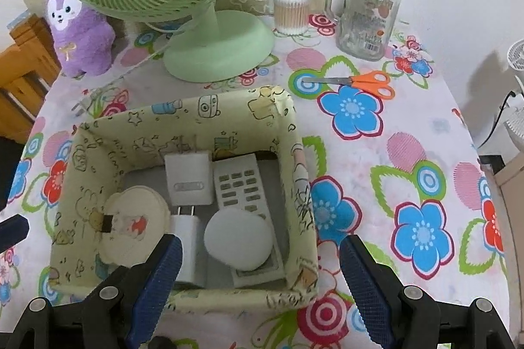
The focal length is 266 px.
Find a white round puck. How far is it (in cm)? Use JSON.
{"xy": [239, 240], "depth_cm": 20.0}
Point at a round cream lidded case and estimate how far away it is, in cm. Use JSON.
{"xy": [135, 220], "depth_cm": 20.5}
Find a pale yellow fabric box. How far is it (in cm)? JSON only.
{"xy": [85, 151], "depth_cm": 20.6}
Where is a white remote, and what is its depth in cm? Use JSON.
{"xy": [241, 184], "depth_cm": 24.0}
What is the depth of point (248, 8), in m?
0.413
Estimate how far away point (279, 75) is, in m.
0.341
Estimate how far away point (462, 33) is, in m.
0.410
